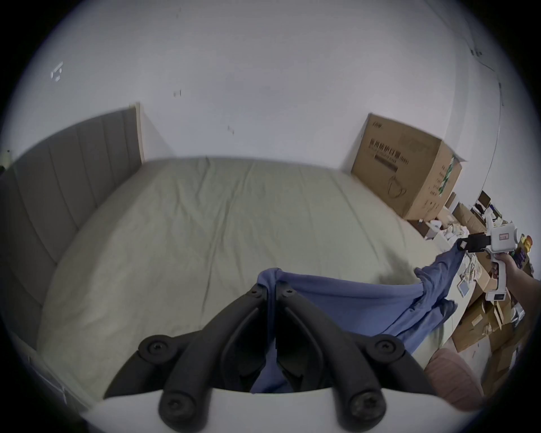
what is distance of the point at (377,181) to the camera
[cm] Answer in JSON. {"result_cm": 88.4}
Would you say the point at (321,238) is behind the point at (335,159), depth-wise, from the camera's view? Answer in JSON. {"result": false}
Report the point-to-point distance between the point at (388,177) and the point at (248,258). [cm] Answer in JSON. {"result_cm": 94.5}
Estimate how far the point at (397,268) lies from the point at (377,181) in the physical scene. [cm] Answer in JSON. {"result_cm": 68.6}
